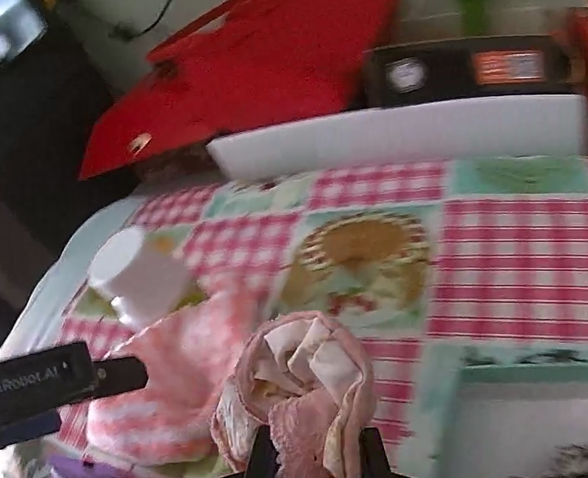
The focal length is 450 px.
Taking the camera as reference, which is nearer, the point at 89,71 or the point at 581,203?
the point at 581,203

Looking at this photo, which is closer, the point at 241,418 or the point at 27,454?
the point at 241,418

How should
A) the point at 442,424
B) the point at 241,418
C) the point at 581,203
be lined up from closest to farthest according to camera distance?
the point at 241,418
the point at 442,424
the point at 581,203

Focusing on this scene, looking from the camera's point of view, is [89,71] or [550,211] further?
[89,71]

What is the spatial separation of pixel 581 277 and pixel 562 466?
0.138m

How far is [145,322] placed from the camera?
29.0cm

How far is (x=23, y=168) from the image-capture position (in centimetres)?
65.2

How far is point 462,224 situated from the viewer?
31.1 centimetres

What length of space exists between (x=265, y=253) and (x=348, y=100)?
7.18 inches

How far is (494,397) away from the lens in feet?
0.677

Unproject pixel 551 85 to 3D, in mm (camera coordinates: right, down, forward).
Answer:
(229, -152, 344)

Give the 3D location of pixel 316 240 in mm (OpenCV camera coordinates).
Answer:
(18, 1, 363)

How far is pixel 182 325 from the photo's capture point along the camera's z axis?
28.0 cm

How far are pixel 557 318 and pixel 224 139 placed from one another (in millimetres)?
410

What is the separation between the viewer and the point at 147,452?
0.761ft

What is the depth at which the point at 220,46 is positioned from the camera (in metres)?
0.475

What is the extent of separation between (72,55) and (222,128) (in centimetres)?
43.4

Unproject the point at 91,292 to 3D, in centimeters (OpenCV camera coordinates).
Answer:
(-22.2, 5.1, 45.2)

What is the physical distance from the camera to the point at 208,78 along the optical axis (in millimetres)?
478

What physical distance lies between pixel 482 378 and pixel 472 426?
26 millimetres

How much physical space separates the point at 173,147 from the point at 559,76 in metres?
0.459

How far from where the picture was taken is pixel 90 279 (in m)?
0.278

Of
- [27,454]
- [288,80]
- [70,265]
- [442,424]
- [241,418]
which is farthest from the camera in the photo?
[70,265]
